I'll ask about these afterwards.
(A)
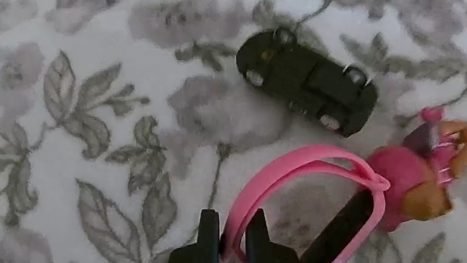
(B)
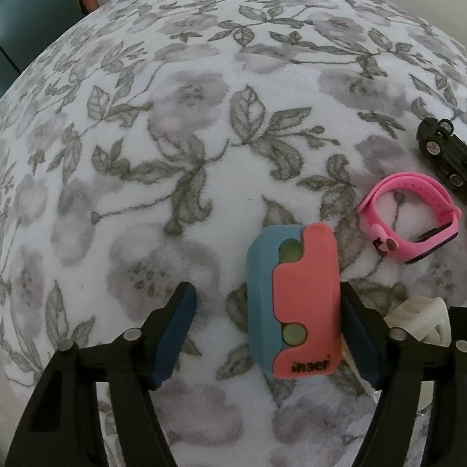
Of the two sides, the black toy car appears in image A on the right.
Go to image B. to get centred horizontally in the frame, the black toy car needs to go left.
